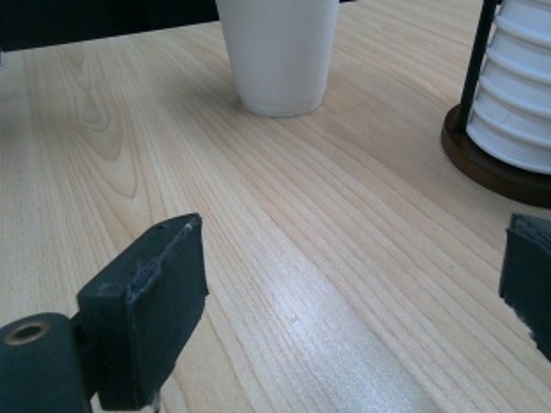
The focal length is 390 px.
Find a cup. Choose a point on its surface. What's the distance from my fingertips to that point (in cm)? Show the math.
Where the fingertips would meet: pixel (349, 233), depth ≈ 11.2 cm
Cup: pixel (279, 30), depth ≈ 22.0 cm
Ahead = object depth − fingertip depth = 22.0 − 11.2 = 10.8 cm
Right of the fingertips ≈ -3.1 cm
Down from the fingertips ≈ -11.0 cm
Total distance = √(ahead² + right² + down²) = √(10.8² + (-3.1)² + (-11.0)²) = 15.7 cm
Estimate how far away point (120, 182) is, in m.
0.20
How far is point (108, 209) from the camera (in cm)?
18.8
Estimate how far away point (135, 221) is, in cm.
18.2
